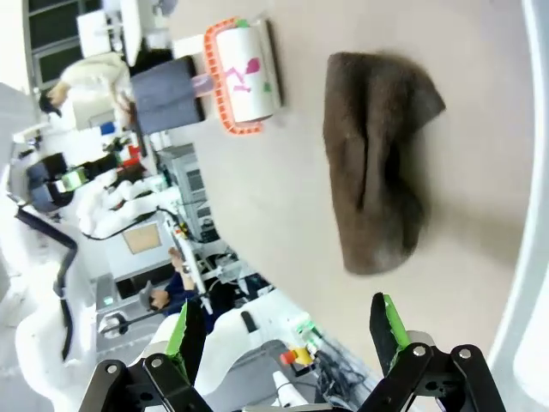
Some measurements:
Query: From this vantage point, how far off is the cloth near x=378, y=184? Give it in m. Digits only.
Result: 0.19
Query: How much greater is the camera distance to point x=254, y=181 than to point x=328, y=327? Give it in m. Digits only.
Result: 0.07
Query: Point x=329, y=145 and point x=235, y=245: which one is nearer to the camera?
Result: point x=329, y=145
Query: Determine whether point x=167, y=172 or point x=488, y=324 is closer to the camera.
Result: point x=488, y=324
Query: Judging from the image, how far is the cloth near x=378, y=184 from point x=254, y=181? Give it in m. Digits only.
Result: 0.33
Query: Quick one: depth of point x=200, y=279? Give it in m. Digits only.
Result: 2.19
